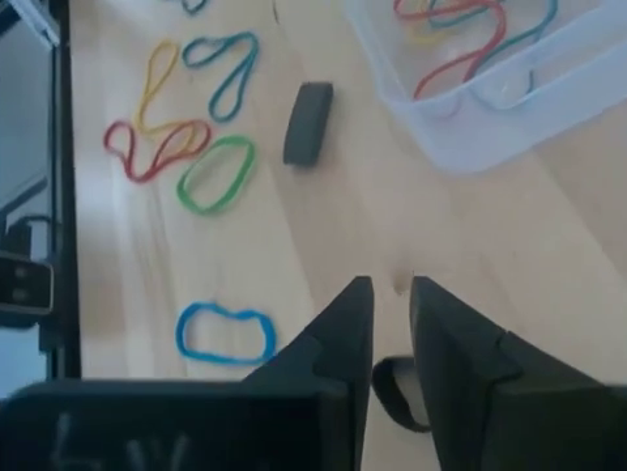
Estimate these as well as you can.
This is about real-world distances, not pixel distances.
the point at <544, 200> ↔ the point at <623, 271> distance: 4.7 centimetres
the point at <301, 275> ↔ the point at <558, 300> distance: 13.5 centimetres
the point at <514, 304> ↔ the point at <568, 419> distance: 15.9 centimetres
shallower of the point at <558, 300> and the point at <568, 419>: the point at <568, 419>
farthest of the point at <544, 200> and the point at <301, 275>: the point at <301, 275>
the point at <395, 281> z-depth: 22.0 centimetres
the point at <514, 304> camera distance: 18.9 centimetres
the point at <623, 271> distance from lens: 17.2 centimetres
